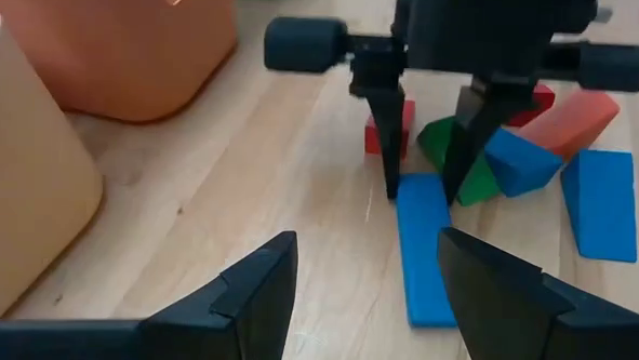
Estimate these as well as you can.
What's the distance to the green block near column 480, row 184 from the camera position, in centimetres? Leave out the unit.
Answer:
22.1
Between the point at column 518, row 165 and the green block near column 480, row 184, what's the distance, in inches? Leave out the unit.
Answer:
1.0
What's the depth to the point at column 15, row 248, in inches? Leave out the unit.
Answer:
7.5
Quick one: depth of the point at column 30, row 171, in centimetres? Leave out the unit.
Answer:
18.5
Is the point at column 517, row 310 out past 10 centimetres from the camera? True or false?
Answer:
false
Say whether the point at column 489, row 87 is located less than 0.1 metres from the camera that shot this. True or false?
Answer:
false
